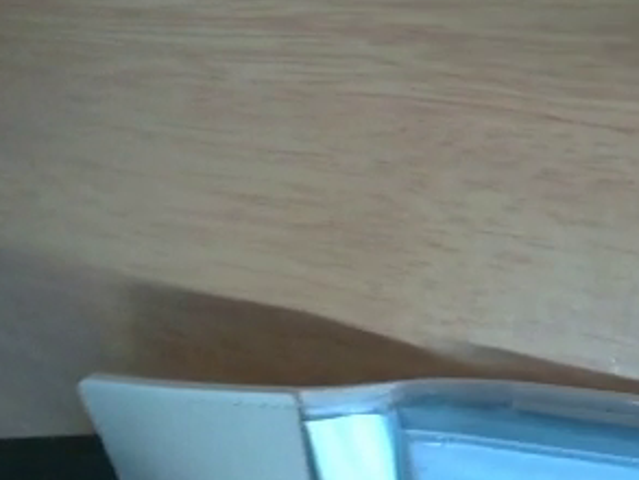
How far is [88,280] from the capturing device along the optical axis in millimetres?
223

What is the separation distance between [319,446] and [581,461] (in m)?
0.055

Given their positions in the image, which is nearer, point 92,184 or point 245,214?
point 245,214

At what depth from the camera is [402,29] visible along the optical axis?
0.149m

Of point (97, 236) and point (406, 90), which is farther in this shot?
point (97, 236)

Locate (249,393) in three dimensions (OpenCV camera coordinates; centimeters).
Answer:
(-1.3, 3.0, 17.1)

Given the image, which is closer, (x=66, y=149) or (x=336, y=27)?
(x=336, y=27)

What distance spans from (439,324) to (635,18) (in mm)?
65

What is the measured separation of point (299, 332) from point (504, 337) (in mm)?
49

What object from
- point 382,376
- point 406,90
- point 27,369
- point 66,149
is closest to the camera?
point 406,90

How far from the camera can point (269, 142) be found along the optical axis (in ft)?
0.571

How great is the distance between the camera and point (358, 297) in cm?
17.0

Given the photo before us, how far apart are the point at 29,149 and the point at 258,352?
0.079m

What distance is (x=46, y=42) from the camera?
0.683 ft

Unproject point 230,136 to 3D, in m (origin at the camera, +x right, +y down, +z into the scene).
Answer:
(-0.017, -0.021, 0.180)

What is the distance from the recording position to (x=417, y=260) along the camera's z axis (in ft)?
0.521

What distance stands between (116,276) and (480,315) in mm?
100

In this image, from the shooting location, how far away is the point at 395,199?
0.520ft

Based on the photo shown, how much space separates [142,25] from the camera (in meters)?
0.187

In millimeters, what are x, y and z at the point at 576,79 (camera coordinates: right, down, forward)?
(40, -25, 131)

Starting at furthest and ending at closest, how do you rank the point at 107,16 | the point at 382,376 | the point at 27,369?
the point at 27,369 → the point at 107,16 → the point at 382,376

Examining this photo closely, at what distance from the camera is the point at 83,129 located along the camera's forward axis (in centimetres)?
20.8

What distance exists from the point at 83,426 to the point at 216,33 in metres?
0.123
